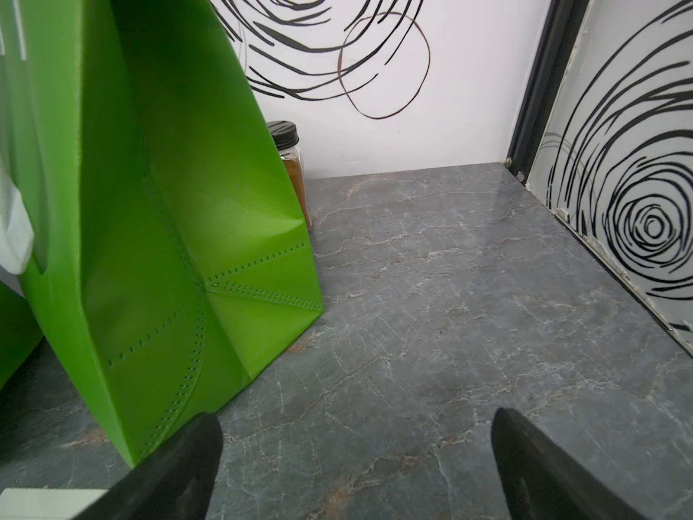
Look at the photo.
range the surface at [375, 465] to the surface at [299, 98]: 41.0 centimetres
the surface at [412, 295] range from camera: 26.2 centimetres
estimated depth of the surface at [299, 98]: 40.9 centimetres
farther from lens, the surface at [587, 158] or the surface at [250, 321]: The surface at [587, 158]
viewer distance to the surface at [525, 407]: 18.7 centimetres
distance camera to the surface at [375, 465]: 17.2 centimetres
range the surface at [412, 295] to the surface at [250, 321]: 14.0 centimetres
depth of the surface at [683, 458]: 15.9 centimetres
